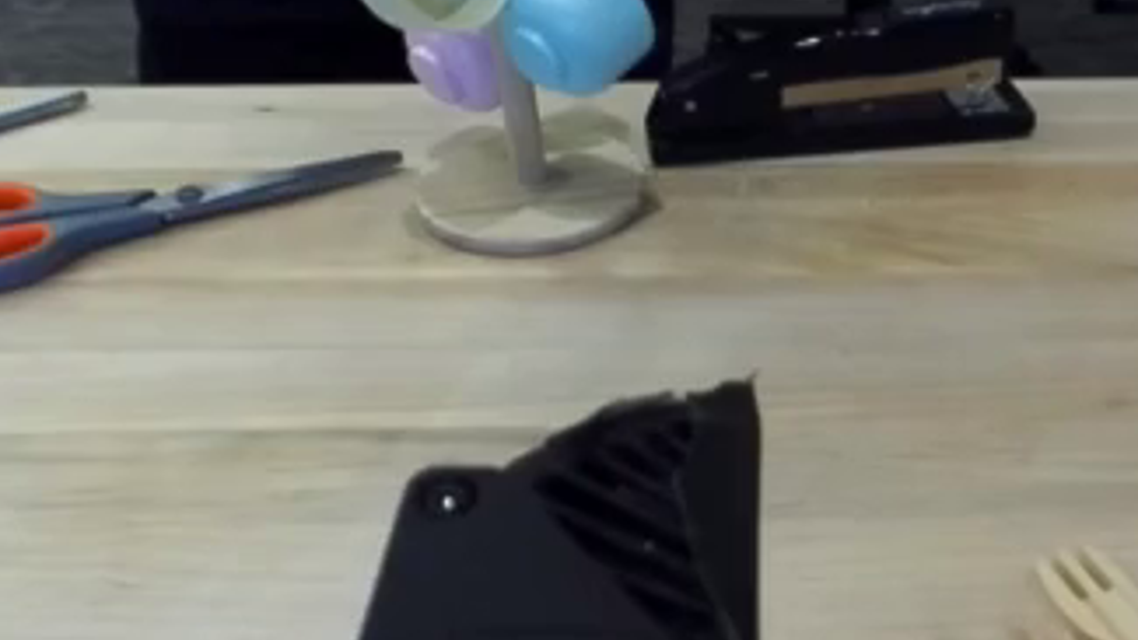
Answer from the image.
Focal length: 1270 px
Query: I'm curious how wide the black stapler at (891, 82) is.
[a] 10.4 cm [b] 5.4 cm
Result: b
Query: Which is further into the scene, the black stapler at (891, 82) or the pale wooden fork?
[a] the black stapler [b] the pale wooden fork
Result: a
